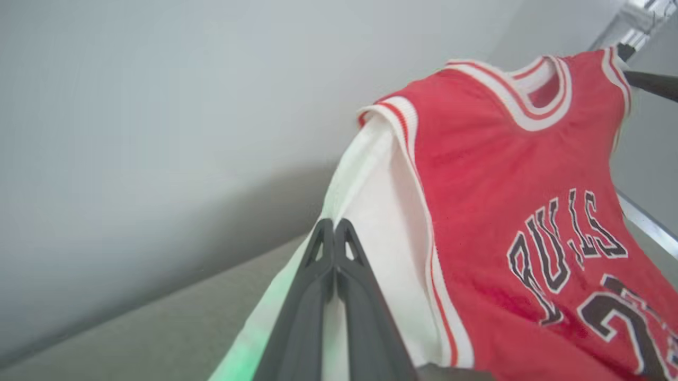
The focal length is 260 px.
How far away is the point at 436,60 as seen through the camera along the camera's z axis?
1.025 feet

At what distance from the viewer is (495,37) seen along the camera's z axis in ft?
1.12

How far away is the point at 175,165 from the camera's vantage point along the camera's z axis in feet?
0.74

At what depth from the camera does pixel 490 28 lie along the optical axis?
1.055ft

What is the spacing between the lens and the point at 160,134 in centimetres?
20.0

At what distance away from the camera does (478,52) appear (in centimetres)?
34.3

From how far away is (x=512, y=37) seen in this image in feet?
1.18
